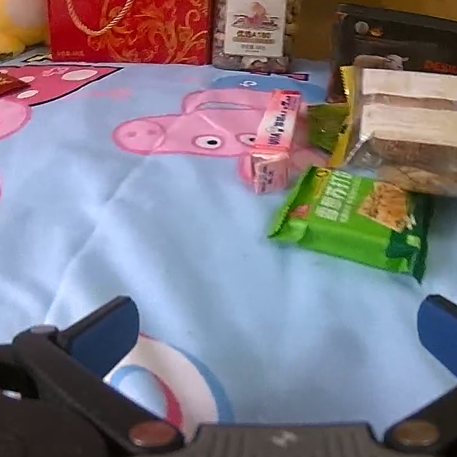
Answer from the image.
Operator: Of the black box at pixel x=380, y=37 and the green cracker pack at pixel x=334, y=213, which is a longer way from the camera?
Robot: The black box.
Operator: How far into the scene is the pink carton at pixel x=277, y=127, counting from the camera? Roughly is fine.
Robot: 269mm.
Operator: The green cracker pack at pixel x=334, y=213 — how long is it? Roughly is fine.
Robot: 68mm.
